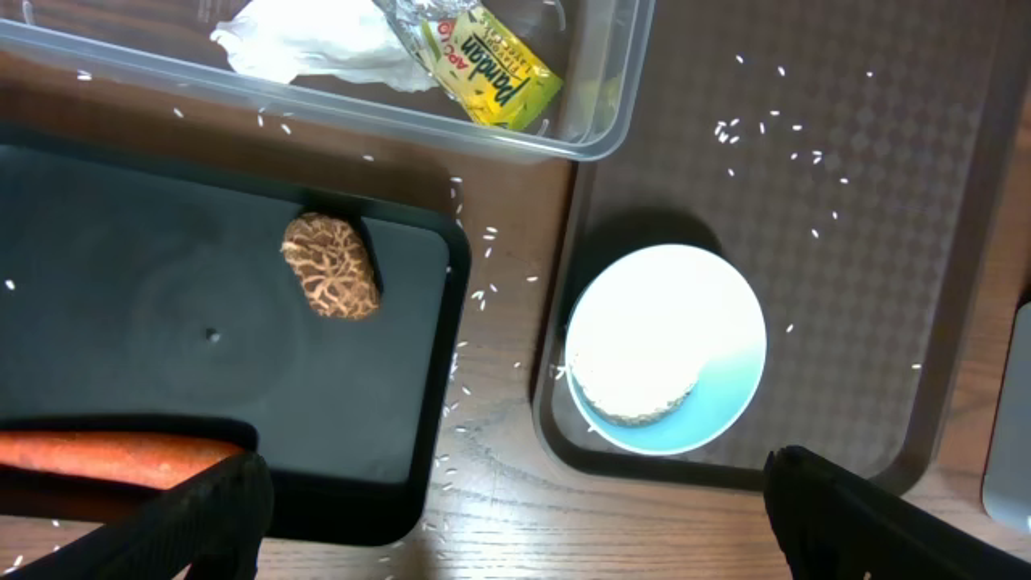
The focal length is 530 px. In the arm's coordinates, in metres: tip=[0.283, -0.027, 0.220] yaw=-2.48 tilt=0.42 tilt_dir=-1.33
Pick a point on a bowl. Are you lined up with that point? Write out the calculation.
Bowl: pixel (670, 298)
Spot straight below the gripper: (450, 321)
Gap right in the picture ≈ 0.133 m
Gap up in the picture ≈ 0.013 m
Picture right, in the arm's axes = (cos(yaw), sin(yaw)) = (cos(-2.48), sin(-2.48)) = (-0.789, -0.614)
Picture up, in the arm's axes = (-sin(yaw), cos(yaw)) = (0.614, -0.789)
Move = gap right × picture right + gap up × picture up = 0.133 × (-0.789, -0.614) + 0.013 × (0.614, -0.789) = (-0.097, -0.092) m
Target = tip + move = (0.283, -0.027) + (-0.097, -0.092) = (0.186, -0.119) m
Length of the move = √((-0.097)² + (-0.092)²) = 0.134 m
Lined up (within 0.02 m)? 0.134 ≥ 0.02, so no
